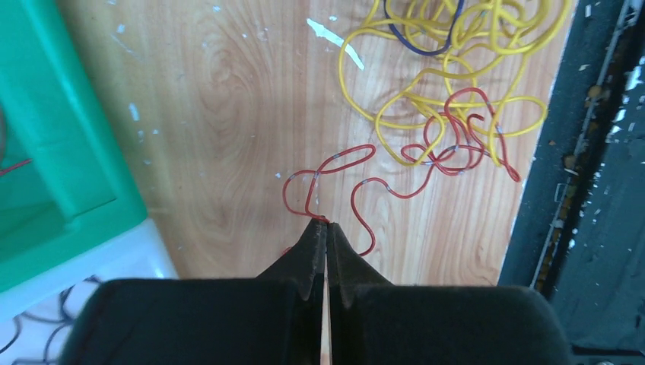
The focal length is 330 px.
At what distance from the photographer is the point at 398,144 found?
0.174 meters

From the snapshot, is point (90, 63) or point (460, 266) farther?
point (460, 266)

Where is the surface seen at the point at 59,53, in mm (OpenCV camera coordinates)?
(-103, -51, 125)

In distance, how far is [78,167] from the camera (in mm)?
133

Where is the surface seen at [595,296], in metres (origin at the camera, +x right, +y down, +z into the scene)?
(0.178, 0.074, 0.217)

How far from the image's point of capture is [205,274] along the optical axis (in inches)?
8.00

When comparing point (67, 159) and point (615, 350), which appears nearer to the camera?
point (67, 159)

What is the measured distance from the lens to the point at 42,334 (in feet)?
0.682

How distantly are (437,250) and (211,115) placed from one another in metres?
0.151

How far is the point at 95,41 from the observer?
0.151 metres

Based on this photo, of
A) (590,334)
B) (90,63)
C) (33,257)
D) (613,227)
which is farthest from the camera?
(590,334)

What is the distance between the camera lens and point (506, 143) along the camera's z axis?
0.575ft

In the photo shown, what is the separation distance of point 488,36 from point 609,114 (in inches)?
3.39

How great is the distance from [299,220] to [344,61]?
90mm

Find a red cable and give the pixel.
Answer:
[455, 157]

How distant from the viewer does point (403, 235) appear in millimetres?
195

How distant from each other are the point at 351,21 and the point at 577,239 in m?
0.187

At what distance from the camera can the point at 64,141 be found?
0.129m
